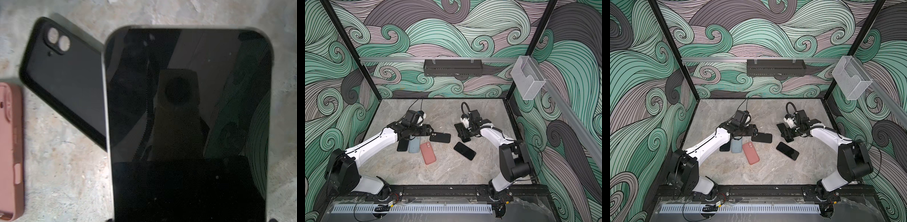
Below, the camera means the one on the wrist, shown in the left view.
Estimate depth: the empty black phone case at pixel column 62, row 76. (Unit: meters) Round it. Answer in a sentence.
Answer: I'd estimate 0.24 meters.
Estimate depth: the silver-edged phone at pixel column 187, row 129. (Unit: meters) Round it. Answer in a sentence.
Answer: I'd estimate 0.08 meters.
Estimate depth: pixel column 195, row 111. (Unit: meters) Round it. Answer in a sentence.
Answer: I'd estimate 0.08 meters.
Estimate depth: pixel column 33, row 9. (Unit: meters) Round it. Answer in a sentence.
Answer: I'd estimate 0.26 meters.
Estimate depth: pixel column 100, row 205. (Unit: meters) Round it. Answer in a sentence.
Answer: I'd estimate 0.21 meters.
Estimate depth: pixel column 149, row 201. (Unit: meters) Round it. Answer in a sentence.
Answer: I'd estimate 0.09 meters.
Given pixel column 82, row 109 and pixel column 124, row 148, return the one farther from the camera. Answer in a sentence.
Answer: It's pixel column 82, row 109.
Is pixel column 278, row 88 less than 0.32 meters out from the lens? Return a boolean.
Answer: true
